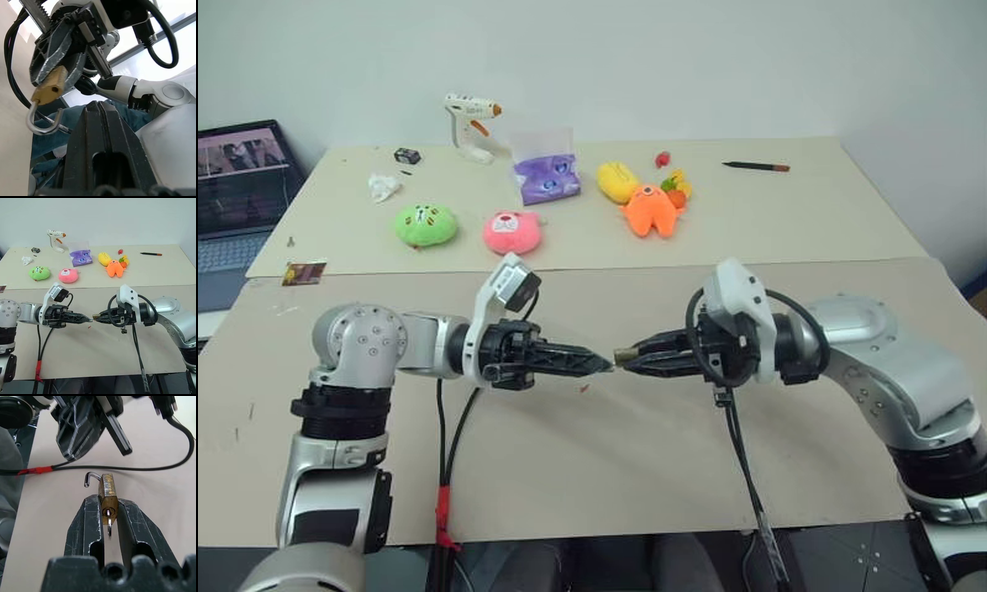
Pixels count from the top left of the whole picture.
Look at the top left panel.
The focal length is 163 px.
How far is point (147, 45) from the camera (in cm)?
16.6
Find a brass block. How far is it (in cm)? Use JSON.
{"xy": [50, 86], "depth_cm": 9.8}
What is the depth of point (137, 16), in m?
0.14
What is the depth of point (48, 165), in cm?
94.7
